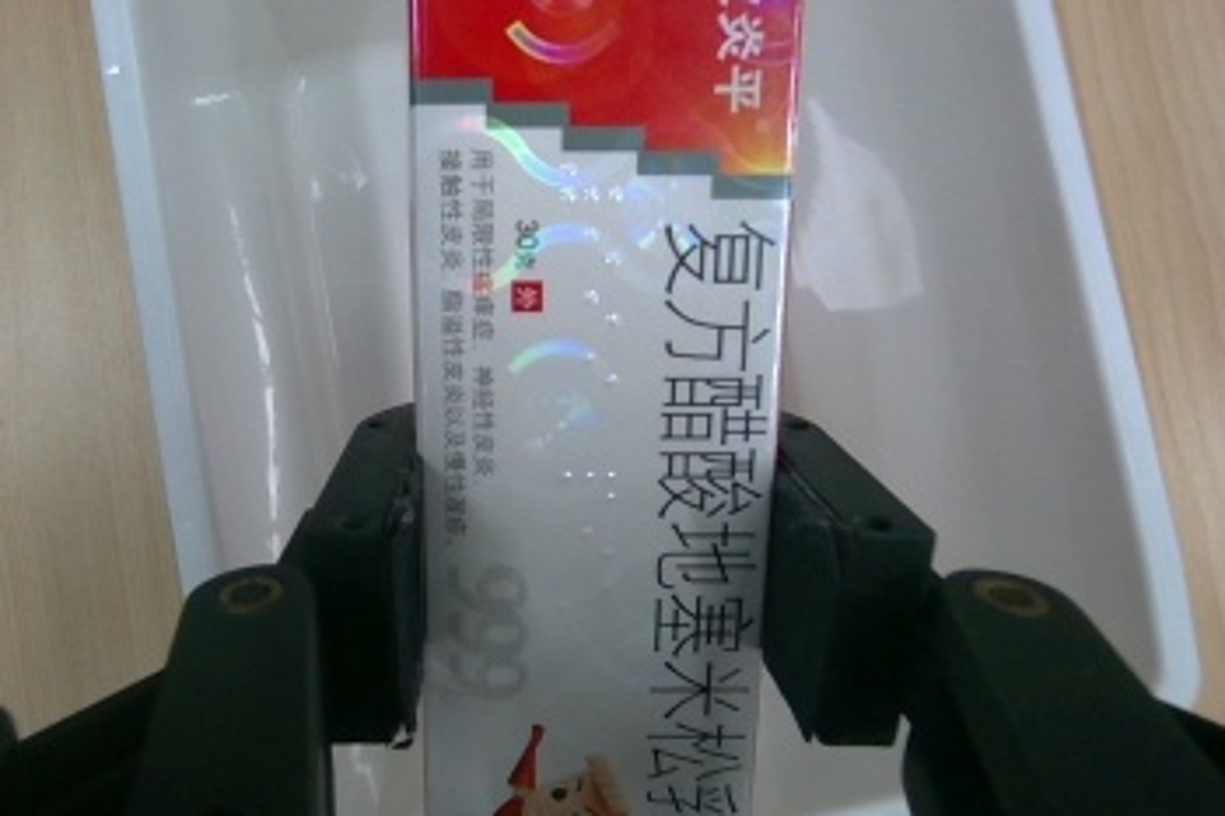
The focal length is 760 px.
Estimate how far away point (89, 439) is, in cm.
25.4
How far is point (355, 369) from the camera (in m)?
0.260
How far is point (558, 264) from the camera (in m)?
0.080
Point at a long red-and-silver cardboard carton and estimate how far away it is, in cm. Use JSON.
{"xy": [600, 400], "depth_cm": 8.2}
